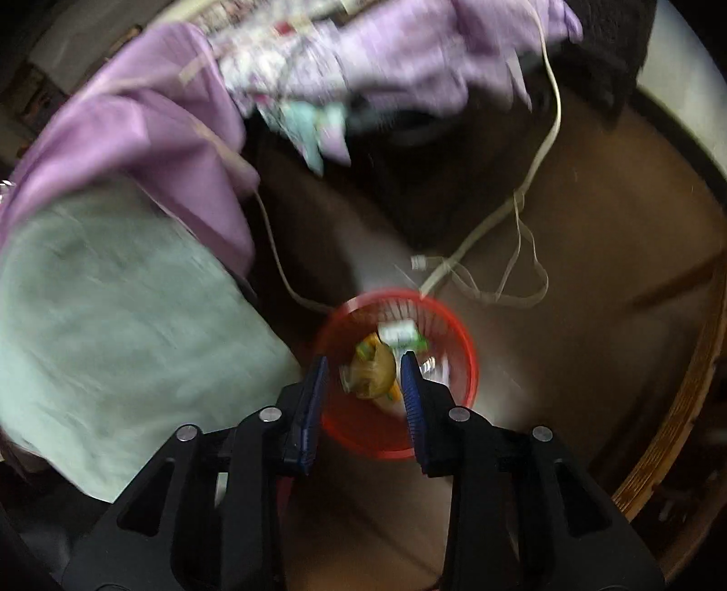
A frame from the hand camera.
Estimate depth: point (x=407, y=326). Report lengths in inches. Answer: 15.9 in
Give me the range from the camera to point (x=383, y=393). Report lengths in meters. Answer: 0.391 m
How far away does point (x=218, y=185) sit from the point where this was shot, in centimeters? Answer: 22.1 cm
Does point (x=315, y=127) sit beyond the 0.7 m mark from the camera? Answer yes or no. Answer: No
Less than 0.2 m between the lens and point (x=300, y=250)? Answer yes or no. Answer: No
